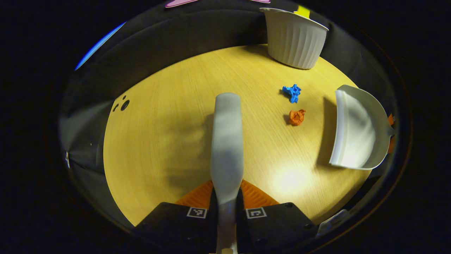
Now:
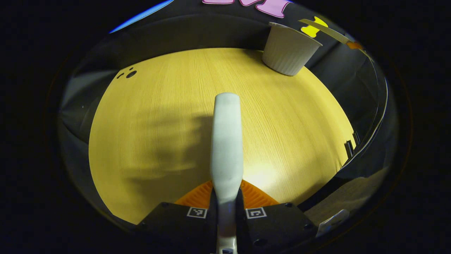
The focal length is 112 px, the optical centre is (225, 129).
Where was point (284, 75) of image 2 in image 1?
[299, 70]
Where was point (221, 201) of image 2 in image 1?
on the gripper
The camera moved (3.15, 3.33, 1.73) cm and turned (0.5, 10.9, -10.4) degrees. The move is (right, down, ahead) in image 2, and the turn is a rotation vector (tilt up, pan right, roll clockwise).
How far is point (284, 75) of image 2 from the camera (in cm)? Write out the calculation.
Match in image 1: (299, 70)
Lens distortion: too large to triangulate
Depth by eye ≈ 33.1 cm
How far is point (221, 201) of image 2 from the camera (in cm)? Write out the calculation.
Match in image 1: it moves with the camera, so can't triangulate
Depth by eye ≈ 9.2 cm
